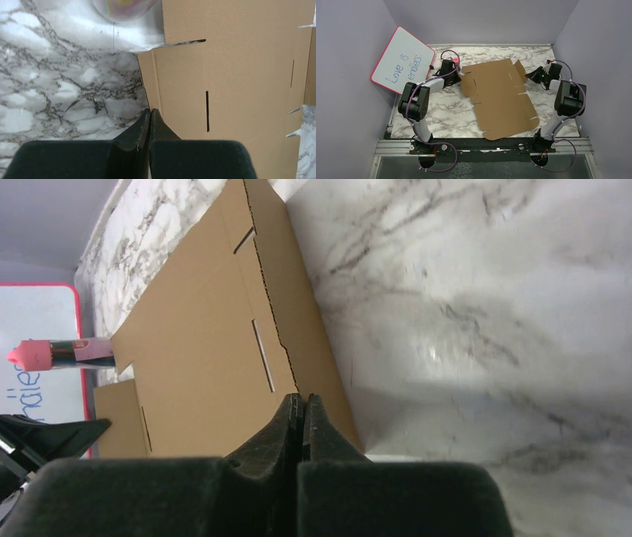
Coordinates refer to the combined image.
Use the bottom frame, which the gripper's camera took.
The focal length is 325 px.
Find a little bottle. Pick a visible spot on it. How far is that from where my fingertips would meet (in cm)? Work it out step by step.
Where the fingertips would meet: pixel (306, 401), depth ~ 14.9 cm
Little bottle: pixel (63, 353), depth ~ 44.0 cm
Ahead = object depth - fingertip depth = 44.0 - 14.9 = 29.1 cm
Right of the fingertips ~ -34.5 cm
Down from the fingertips ~ -2.8 cm
Distance = sqrt(ahead**2 + right**2 + down**2) = sqrt(29.1**2 + (-34.5)**2 + (-2.8)**2) = 45.2 cm
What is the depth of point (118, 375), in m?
0.492
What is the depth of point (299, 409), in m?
0.122
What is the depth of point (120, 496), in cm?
3.1
